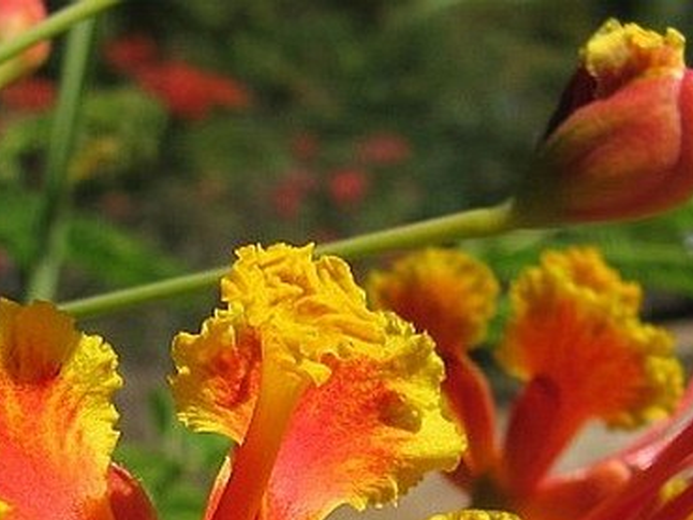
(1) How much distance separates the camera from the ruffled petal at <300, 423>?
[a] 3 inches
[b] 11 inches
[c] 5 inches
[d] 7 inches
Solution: d
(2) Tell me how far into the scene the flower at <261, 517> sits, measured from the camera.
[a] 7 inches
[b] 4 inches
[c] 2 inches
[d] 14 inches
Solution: a
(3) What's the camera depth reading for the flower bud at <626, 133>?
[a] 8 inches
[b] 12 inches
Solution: a
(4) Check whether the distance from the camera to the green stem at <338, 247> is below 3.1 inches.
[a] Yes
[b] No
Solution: b
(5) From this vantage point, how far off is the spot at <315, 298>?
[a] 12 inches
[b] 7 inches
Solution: b
